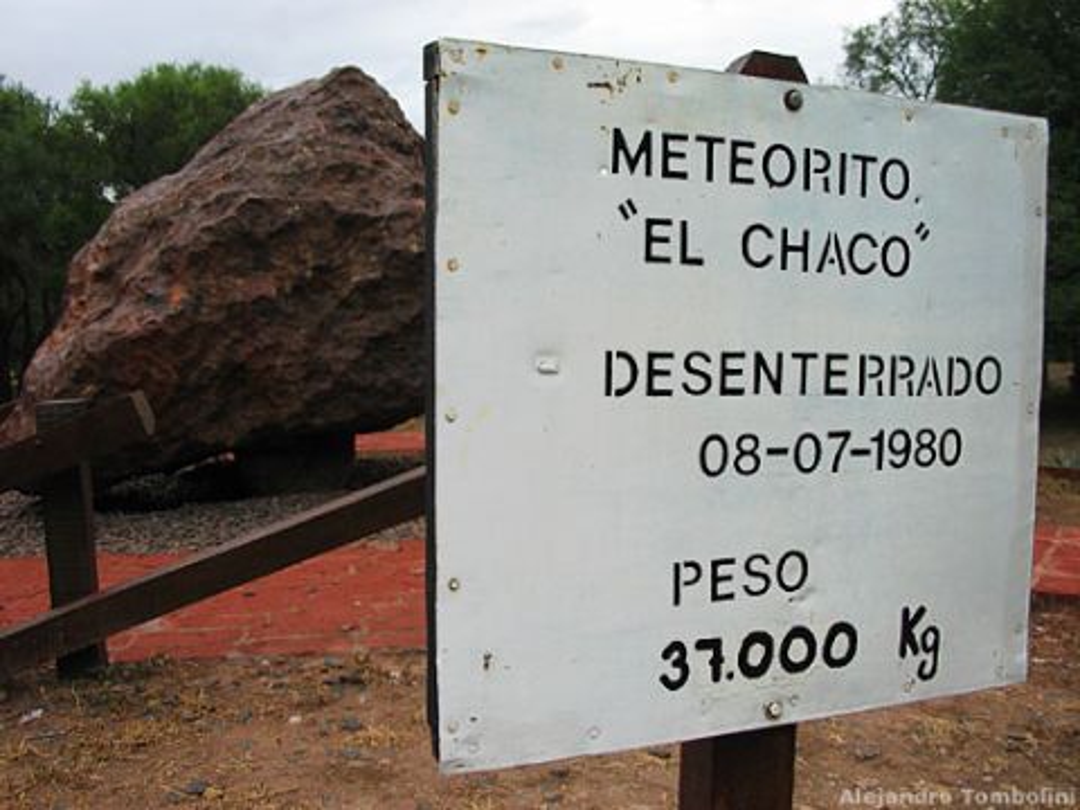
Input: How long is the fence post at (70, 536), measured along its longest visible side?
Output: Roughly 0.72m.
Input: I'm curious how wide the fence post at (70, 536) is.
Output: Roughly 0.13m.
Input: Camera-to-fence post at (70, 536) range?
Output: Roughly 3.92m.
